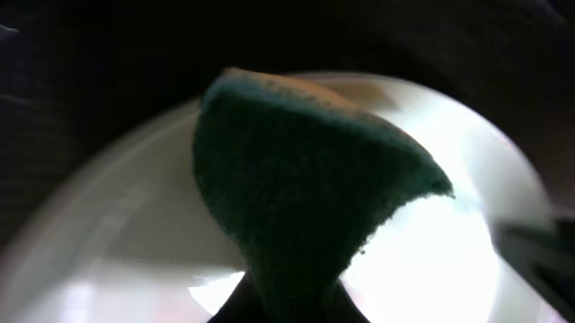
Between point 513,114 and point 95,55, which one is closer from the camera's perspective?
point 95,55

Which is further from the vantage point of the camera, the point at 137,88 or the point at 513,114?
the point at 513,114

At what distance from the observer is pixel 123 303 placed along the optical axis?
3.76 inches

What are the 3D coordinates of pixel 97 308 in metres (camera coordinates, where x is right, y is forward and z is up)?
(-0.062, 0.093, -0.047)

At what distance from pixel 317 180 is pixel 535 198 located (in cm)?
11.3

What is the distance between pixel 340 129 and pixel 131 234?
0.239ft

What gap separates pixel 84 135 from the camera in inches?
3.07

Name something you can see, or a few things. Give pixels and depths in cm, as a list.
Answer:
- dark green sponge (305, 179): 6.2 cm

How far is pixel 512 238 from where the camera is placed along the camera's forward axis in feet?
0.359

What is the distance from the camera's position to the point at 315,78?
8.9cm

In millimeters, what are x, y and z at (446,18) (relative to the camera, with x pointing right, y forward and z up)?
(51, 93, 46)

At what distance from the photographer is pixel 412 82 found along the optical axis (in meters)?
0.098

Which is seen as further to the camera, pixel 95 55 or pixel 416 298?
pixel 416 298

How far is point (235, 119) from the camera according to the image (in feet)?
0.210

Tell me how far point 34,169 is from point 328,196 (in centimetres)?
7.8

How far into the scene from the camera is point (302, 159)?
0.202 feet

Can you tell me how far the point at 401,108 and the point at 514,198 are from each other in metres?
0.065

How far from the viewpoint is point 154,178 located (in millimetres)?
86
